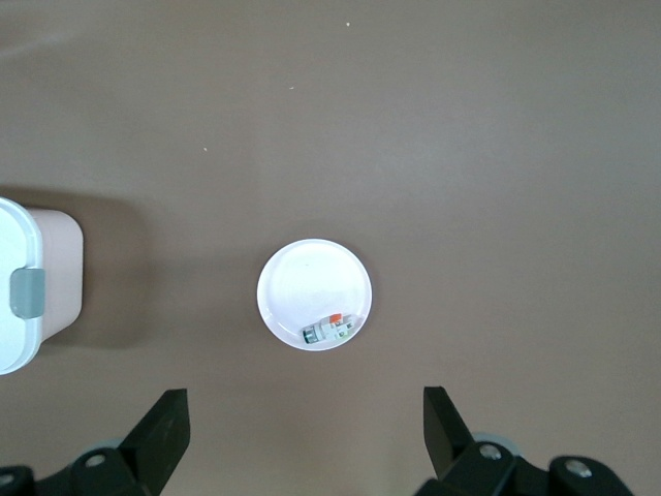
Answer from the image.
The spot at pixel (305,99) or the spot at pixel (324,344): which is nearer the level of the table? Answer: the spot at pixel (305,99)
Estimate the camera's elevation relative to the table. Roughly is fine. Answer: around 26 in
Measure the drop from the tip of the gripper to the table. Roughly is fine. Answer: around 19 in
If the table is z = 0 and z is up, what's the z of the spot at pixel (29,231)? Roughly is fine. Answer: around 6 in
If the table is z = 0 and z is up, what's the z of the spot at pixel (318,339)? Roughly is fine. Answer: around 1 in
